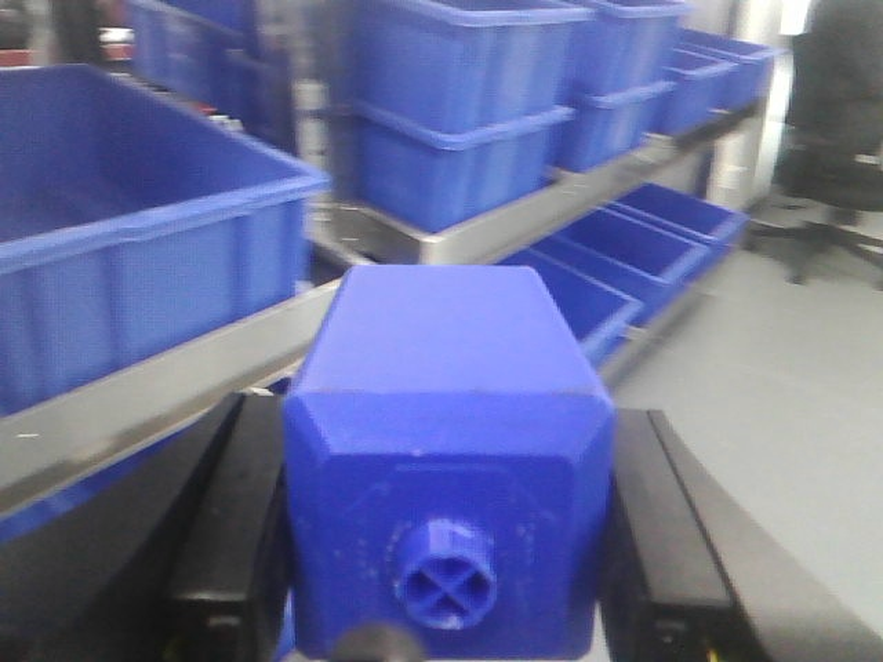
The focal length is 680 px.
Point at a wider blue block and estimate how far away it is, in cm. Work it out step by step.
Position in the image: (449, 413)
Edge pixels: (287, 461), (608, 463)
Size in the image = √((608 - 287)² + (463 - 461)²) = 321 px
Actual size ≈ 4.2 cm
Depth = focal length × actual size / size in the image = 680 × 4.2 / 321 = 8.9 cm
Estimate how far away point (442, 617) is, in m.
0.089
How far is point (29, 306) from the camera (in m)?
0.557
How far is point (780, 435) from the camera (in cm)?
206.2
